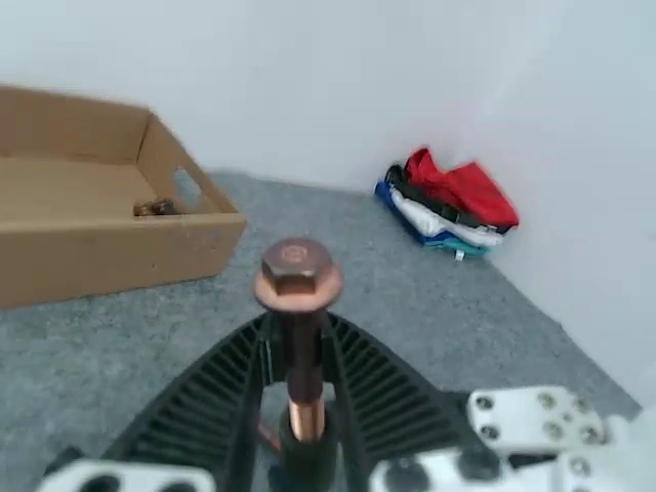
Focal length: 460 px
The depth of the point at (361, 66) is 605mm.
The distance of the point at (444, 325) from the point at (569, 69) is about 438mm.
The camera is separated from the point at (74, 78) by 442mm.
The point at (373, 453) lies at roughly 77mm from the camera.
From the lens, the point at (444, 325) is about 527mm away.
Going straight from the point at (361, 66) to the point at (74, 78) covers 338mm.
